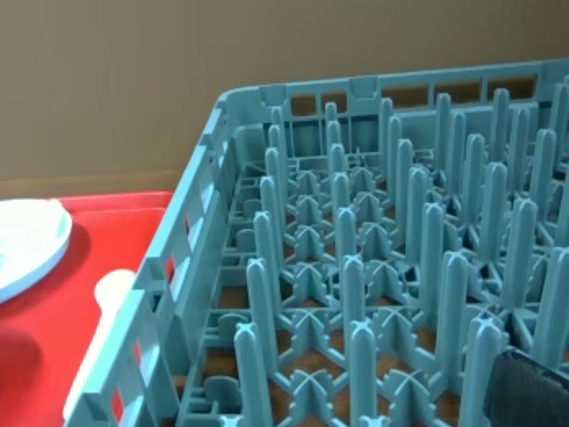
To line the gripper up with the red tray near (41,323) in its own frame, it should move 6 in left and 8 in down.
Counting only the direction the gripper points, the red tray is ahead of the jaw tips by 10 in.
